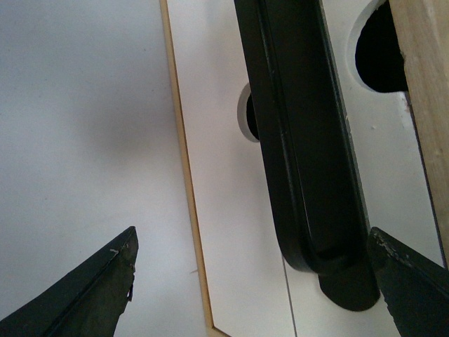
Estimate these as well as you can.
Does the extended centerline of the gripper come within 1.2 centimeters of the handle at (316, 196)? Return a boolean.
false
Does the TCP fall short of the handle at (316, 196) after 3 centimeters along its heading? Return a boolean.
false
